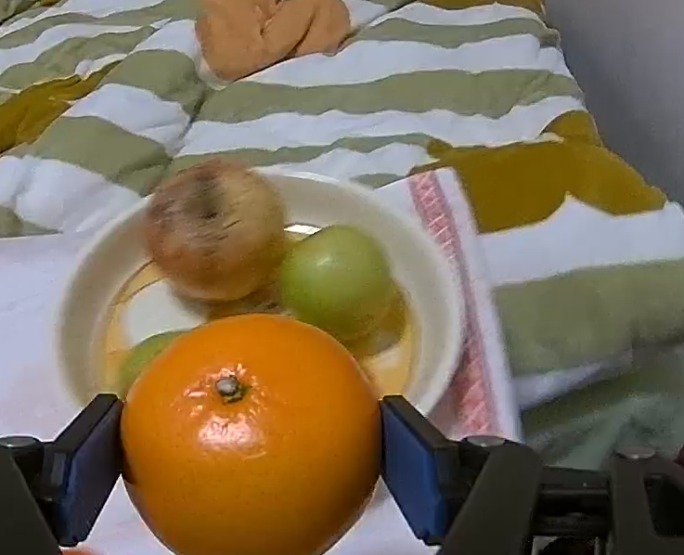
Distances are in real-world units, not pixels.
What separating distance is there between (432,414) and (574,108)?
0.554m

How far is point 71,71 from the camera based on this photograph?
86.2 cm

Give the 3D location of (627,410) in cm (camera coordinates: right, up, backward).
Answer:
(26.7, -12.3, -59.6)

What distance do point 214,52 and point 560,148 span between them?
0.467 meters

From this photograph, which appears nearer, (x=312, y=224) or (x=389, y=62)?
(x=312, y=224)

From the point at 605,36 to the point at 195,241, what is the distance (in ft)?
3.040

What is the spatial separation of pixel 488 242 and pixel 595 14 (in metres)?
0.704

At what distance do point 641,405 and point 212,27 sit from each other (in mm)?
679

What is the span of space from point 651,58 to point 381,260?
2.501 ft

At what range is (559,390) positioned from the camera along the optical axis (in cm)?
53.7

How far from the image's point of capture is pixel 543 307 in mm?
524

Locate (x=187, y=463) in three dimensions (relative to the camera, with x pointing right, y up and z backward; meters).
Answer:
(-0.025, -0.032, -0.112)

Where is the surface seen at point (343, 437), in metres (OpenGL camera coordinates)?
(0.001, -0.028, -0.119)

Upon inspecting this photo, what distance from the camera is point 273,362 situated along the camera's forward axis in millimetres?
123

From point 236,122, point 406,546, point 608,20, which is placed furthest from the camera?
point 608,20

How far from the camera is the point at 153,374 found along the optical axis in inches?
4.90

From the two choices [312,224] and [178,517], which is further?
[312,224]

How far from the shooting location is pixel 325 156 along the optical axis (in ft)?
2.246

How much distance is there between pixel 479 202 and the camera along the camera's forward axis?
22.45 inches

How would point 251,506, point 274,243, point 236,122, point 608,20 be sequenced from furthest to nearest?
point 608,20 > point 236,122 > point 274,243 > point 251,506

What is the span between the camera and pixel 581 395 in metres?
0.578

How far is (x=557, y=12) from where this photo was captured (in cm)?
118.0
